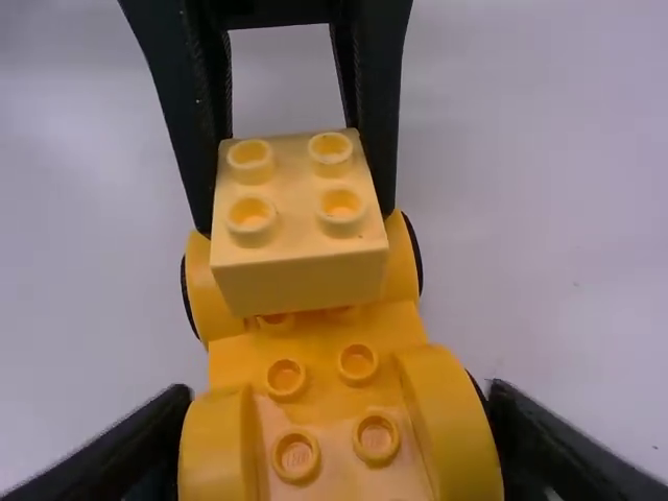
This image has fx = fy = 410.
**To drag a cursor across this photo from the small yellow plastic brick near (300, 244) to the black wheel near (411, 232), which way would you move the mouse, left or right?**
Right

**Placing cropped thumbnails of the small yellow plastic brick near (300, 244) and the black wheel near (411, 232) side by side in their original left-to-right order, which would be at the left end, the small yellow plastic brick near (300, 244) or the black wheel near (411, 232)?**
The small yellow plastic brick

